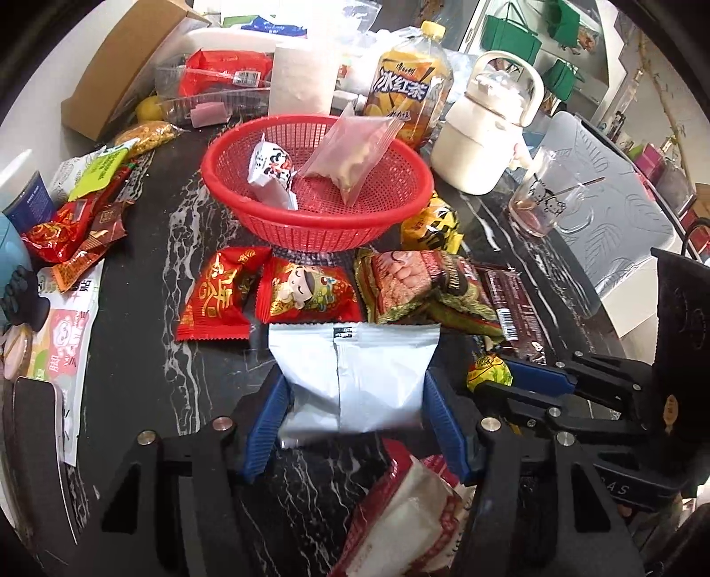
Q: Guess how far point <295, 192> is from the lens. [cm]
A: Seen from the camera, point <295, 192> lies at a depth of 23.8 cm.
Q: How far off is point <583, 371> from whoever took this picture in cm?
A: The distance from the camera to point <583, 371> is 12.4 cm.
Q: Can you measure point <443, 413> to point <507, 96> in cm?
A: distance from point <443, 413> to point <507, 96> is roughly 31.1 cm
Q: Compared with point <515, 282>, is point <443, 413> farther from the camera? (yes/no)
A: No.
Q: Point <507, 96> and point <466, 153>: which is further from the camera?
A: Of the pair point <507, 96> and point <466, 153>, the one farther out is point <466, 153>.
